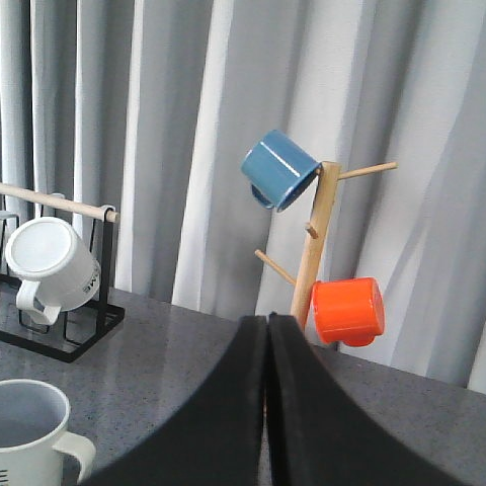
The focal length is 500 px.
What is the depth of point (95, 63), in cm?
71.0
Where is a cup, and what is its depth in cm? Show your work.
Position in the image: (59, 272)
Edges: (17, 229), (74, 308)
Size in the image = sqrt((74 - 17)^2 + (308 - 229)^2) = 97 px
True size ≈ 11.3 cm
Distance = focal length * true size / size in the image = 500 * 11.3 / 97 = 58.2 cm
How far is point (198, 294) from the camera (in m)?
0.770
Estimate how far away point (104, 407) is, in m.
0.544
